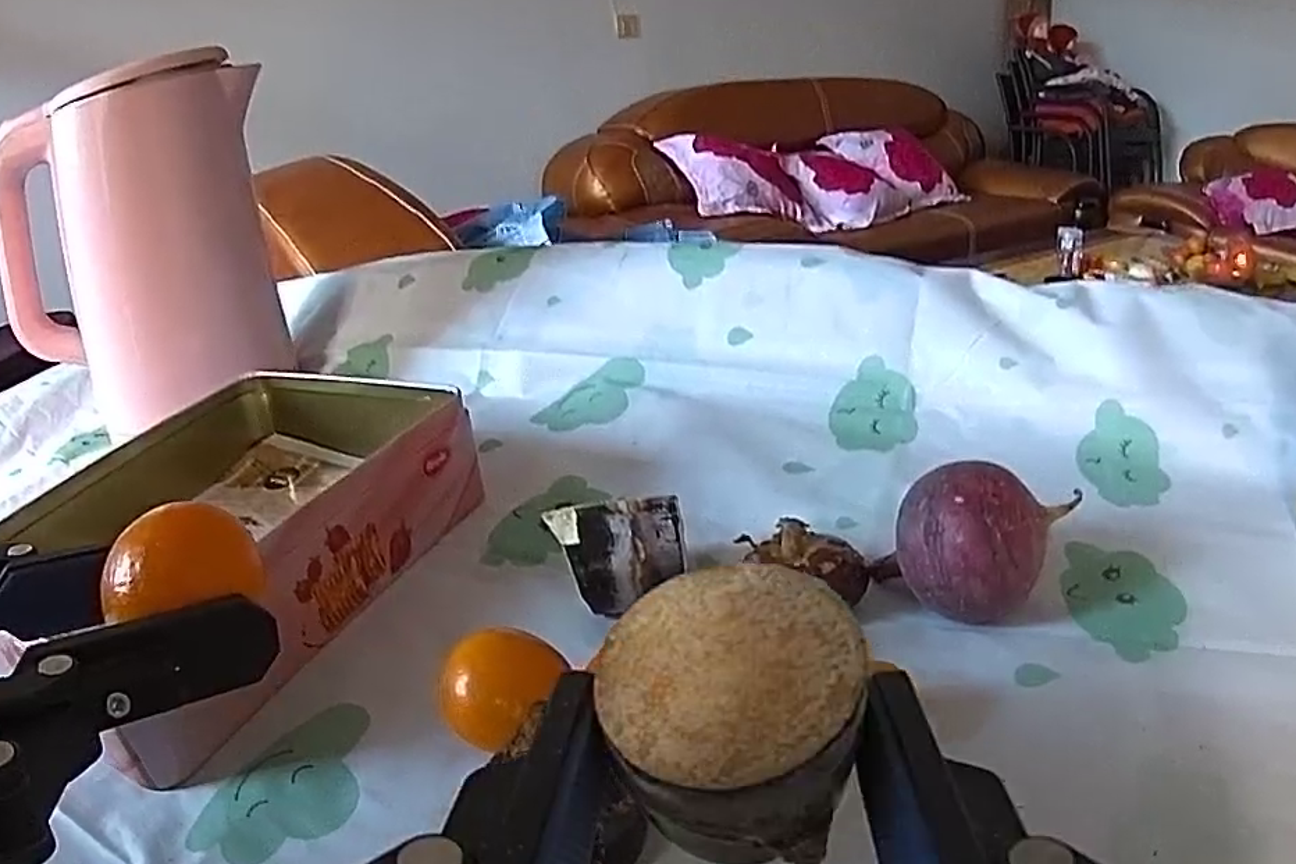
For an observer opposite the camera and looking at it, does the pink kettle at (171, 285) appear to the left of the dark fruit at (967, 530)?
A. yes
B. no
B
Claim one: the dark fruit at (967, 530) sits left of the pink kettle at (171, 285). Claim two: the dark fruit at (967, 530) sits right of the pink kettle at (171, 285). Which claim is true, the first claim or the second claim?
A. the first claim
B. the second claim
B
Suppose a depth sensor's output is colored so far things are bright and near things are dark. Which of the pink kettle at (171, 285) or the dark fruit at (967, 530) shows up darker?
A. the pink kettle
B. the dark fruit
B
